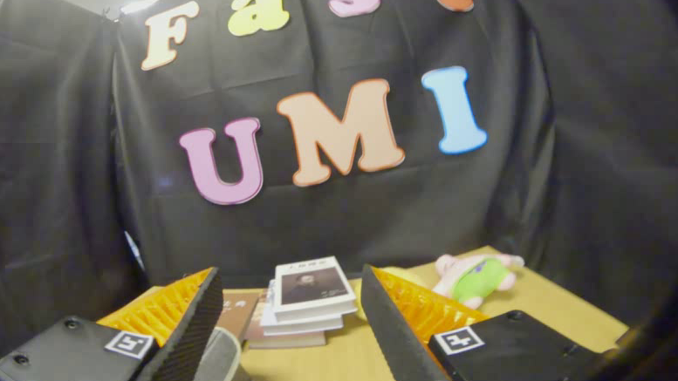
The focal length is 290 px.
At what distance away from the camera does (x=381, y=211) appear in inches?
37.47

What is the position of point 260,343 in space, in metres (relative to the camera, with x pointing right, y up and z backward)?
(-0.148, -0.376, -0.509)

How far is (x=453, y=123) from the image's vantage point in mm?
882

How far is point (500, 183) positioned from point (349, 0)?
3.045 feet

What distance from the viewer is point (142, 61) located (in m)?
0.868

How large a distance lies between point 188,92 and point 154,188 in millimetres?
446

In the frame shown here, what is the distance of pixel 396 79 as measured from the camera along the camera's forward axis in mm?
876

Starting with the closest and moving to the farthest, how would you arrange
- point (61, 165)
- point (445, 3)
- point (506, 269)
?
point (506, 269), point (61, 165), point (445, 3)

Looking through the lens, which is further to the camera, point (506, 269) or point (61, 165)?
point (61, 165)

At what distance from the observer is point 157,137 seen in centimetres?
92.2

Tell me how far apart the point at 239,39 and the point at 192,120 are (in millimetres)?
396

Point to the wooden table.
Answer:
(344,369)

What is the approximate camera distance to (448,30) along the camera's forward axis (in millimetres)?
825

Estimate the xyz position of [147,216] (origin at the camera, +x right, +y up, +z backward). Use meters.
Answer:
(-0.735, -0.139, -0.938)

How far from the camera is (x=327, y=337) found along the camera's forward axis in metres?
0.545

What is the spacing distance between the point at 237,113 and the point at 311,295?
72.3 centimetres

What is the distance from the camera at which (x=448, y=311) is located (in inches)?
4.15
